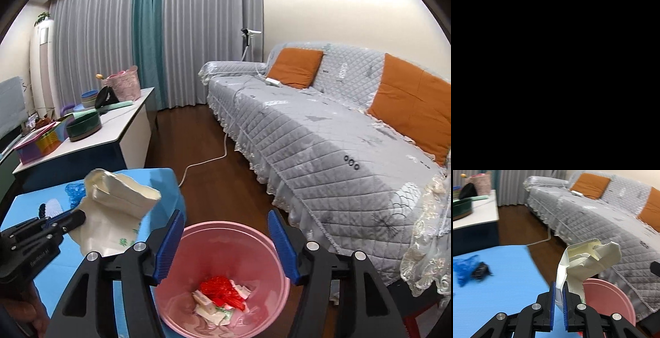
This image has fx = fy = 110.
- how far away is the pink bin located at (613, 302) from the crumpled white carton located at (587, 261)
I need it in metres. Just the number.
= 0.321
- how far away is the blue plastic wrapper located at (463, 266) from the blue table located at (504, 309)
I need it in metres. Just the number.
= 0.144
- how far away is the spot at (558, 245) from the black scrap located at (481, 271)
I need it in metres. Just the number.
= 0.832
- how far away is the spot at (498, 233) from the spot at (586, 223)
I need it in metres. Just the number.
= 0.524
